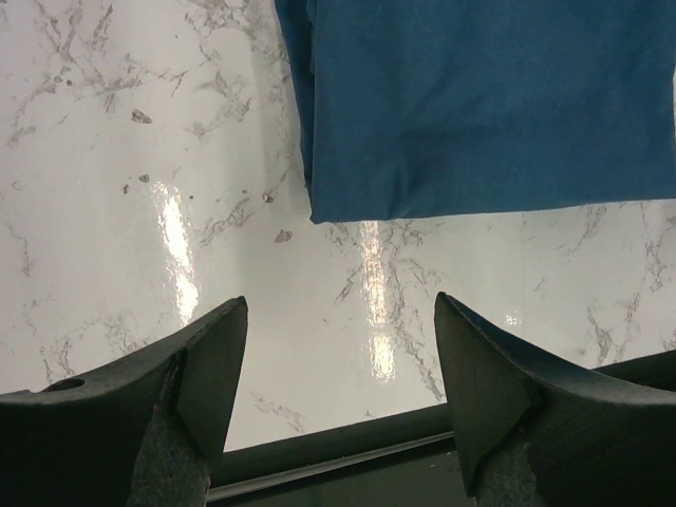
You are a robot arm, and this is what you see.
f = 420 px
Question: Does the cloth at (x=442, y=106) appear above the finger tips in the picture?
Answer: Yes.

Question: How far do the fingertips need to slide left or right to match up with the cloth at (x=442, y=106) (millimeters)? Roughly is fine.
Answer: 59 millimeters right.

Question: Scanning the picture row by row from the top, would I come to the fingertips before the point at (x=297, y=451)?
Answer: Yes.

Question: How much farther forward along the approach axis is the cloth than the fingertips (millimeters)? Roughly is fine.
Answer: 137 millimeters.

